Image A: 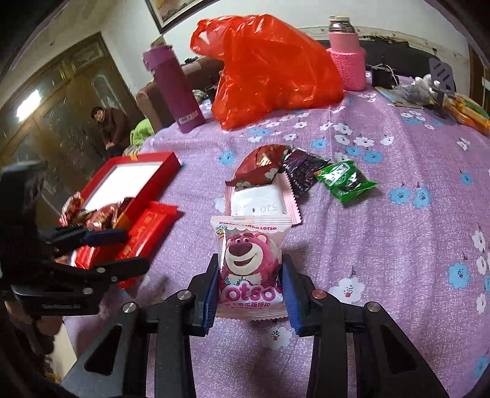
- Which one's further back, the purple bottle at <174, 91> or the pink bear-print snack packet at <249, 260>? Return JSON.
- {"estimate": "purple bottle"}
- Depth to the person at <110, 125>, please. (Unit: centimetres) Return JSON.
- {"estimate_cm": 168.8}
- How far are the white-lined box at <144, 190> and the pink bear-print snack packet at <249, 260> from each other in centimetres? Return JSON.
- {"estimate_cm": 19.7}
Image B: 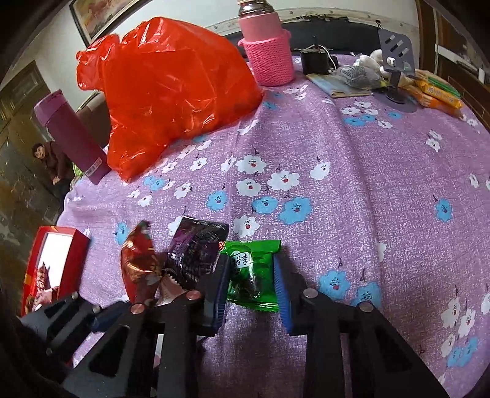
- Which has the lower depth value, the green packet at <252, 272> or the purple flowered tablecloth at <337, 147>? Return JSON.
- {"estimate": "green packet"}
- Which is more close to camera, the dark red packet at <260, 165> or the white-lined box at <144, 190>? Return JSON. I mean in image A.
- {"estimate": "dark red packet"}
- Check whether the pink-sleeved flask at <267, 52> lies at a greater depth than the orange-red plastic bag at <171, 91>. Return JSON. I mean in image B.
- {"estimate": true}
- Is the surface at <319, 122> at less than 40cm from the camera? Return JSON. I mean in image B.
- {"estimate": true}
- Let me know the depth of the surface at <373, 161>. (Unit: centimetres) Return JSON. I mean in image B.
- {"estimate_cm": 14.3}
